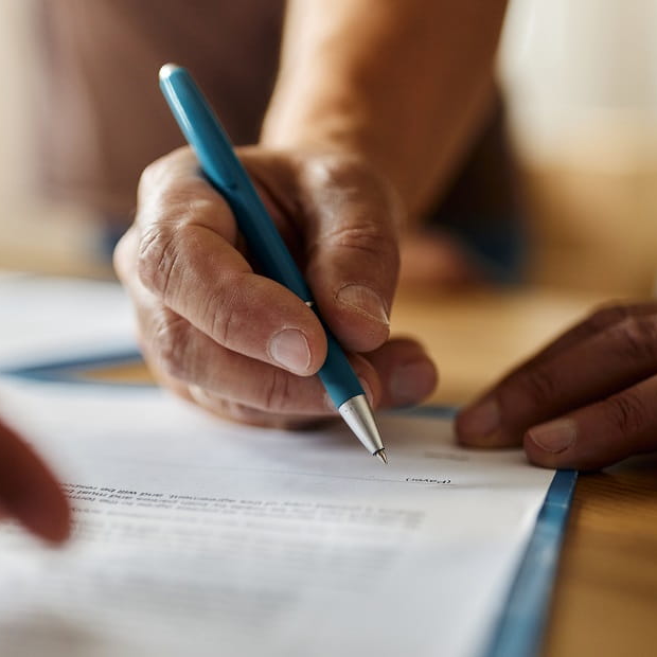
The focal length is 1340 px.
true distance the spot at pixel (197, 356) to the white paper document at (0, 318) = 23 centimetres
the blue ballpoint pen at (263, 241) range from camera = 40 centimetres
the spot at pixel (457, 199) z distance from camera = 88 centimetres
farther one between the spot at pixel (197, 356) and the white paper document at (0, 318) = The white paper document at (0, 318)
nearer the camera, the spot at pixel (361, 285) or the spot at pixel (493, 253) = The spot at pixel (361, 285)
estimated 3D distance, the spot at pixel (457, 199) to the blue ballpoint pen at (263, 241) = 50 centimetres
